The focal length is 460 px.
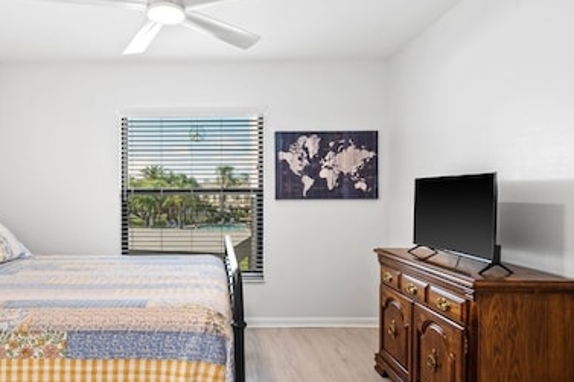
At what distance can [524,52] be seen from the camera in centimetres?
272

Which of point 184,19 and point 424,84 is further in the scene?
point 424,84

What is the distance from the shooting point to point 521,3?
2751mm

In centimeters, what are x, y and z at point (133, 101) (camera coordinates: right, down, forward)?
(-147, -85, 425)

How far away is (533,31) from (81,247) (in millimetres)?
3788

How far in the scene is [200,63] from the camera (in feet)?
14.1

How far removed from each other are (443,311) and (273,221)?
7.00 ft

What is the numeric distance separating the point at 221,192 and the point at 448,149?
2.00 metres

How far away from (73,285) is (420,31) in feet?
10.4

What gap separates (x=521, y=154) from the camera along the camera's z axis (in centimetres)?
274

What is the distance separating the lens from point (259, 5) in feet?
10.3

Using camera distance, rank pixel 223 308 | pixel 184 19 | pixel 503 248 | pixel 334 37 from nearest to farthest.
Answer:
pixel 223 308, pixel 184 19, pixel 503 248, pixel 334 37

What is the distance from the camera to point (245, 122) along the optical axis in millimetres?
4452

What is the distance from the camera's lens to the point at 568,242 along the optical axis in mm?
2398

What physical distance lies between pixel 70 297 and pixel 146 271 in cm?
79

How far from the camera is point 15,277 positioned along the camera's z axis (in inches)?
94.6

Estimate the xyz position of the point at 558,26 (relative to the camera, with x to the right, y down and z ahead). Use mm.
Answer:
(1271, -788, 2492)

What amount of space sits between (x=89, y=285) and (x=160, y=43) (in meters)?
2.26

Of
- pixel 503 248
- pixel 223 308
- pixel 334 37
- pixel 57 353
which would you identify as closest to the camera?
pixel 57 353

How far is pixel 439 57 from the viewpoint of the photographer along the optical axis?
3634mm

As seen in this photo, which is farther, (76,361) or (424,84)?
(424,84)

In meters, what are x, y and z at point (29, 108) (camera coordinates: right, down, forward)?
(-2.44, -0.78, 4.09)

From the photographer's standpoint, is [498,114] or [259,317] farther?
[259,317]
